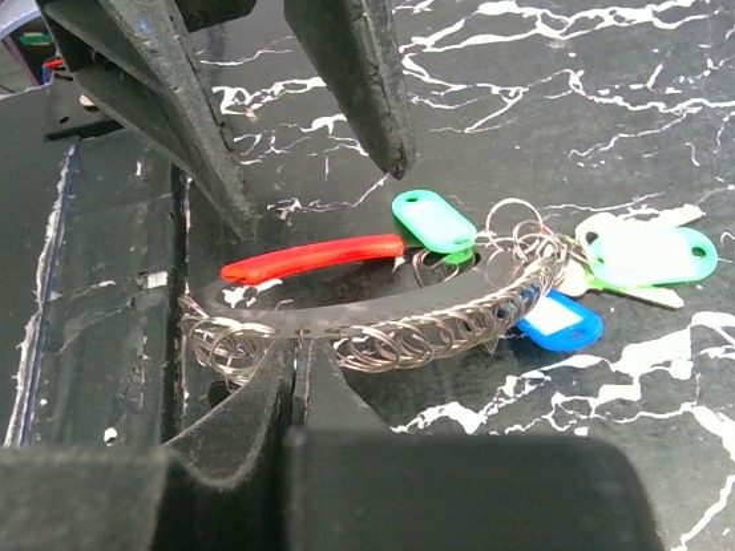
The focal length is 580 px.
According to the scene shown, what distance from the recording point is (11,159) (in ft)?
1.071

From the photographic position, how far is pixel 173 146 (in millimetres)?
146

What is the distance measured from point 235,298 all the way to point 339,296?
47mm

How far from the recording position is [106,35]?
0.138m

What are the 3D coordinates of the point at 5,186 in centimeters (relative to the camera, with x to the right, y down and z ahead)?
(-20.6, -5.1, 31.4)

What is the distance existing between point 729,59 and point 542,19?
93 millimetres

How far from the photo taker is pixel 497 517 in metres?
0.031

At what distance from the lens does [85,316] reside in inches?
10.22

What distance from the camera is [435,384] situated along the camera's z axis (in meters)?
0.219

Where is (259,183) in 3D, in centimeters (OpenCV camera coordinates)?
(-5.5, -4.6, 28.8)

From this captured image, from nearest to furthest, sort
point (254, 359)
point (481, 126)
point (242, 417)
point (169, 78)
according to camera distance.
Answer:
1. point (242, 417)
2. point (169, 78)
3. point (254, 359)
4. point (481, 126)

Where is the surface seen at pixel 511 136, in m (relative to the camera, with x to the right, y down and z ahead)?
(0.068, -0.066, 0.280)

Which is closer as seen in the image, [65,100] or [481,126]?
[481,126]

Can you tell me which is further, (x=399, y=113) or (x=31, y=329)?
(x=31, y=329)

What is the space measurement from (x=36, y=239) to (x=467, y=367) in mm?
226

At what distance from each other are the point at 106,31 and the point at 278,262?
0.104 metres

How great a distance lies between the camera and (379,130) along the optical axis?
0.145m

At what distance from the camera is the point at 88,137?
33.1 centimetres

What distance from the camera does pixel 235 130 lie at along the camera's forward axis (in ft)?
1.021

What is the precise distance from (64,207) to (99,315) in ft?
0.258

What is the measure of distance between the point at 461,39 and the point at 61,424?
0.919 ft

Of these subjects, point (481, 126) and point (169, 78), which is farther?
point (481, 126)

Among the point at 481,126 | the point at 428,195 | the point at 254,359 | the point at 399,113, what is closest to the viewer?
the point at 399,113
